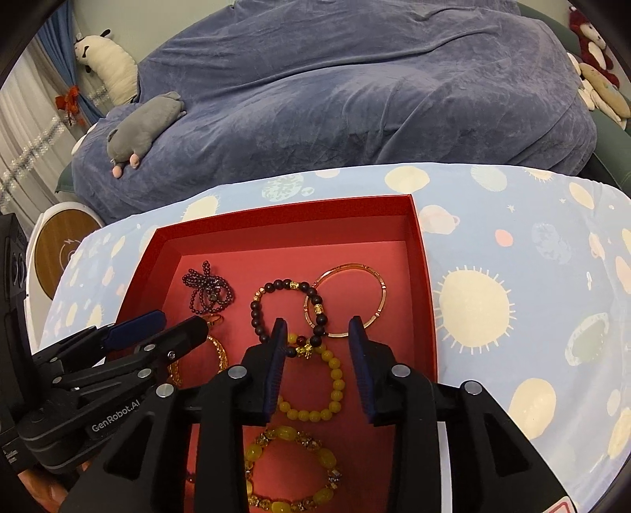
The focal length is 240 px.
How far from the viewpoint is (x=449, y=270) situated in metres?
0.167

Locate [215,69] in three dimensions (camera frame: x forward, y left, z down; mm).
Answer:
(777, 467, -898)

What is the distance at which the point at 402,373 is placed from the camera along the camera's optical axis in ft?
0.242

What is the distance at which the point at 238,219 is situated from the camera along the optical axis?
19.1cm

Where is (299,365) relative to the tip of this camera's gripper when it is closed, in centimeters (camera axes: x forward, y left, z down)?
(2.8, 1.3, 3.1)

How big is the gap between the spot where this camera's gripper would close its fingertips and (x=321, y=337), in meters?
0.037

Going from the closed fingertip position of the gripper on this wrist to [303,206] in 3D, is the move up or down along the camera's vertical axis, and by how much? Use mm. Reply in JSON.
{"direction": "up", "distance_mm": 79}

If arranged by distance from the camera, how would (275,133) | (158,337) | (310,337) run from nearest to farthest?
(158,337) < (310,337) < (275,133)

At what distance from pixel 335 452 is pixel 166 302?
0.686ft

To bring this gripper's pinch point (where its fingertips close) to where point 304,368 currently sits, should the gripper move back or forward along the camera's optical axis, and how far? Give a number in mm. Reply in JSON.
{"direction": "forward", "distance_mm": 26}

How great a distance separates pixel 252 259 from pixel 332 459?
0.570ft

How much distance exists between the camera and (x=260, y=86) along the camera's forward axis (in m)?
0.787

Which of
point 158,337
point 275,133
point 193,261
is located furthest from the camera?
point 275,133

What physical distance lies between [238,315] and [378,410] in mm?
152

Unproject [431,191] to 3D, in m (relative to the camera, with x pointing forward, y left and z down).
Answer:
(0.212, -0.112, -0.072)

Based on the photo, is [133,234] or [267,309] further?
[133,234]

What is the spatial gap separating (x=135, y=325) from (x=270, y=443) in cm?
12.8

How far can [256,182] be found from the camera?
0.941 ft

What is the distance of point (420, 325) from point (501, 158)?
2.388 feet

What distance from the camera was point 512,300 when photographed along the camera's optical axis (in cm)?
13.9

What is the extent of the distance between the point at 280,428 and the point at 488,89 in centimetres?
86.5

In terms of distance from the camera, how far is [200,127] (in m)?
0.669

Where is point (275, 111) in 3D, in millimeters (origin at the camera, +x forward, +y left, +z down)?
(579, 116, -428)

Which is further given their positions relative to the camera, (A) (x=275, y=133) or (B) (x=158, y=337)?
(A) (x=275, y=133)

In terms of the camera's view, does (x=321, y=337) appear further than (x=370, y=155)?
No

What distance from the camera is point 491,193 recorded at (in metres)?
0.196

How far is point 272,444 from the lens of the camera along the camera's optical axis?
12.9 cm
